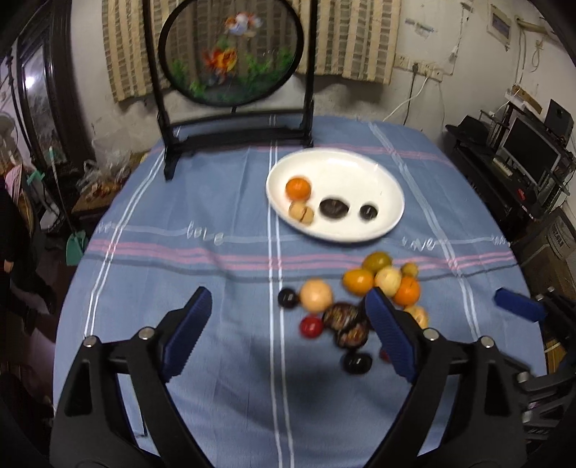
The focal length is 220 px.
What's farther from the viewpoint: pixel (311, 252) or pixel (248, 195)?
That's pixel (248, 195).
What's farther from the viewpoint: pixel (450, 135) or pixel (178, 89)?
That's pixel (450, 135).
What's farther from the viewpoint: pixel (277, 305) or pixel (307, 95)?
That's pixel (307, 95).
What's the distance from my viewpoint to pixel (352, 208)?
Depth: 389 millimetres.
how far is it pixel (450, 135) to pixel (311, 252)
Approximately 1446 millimetres.
Estimate the real-world distance between pixel (352, 208) and pixel (277, 305).
It comes to 220 millimetres.
How far is pixel (307, 95) from pixel (248, 195)?
263 millimetres
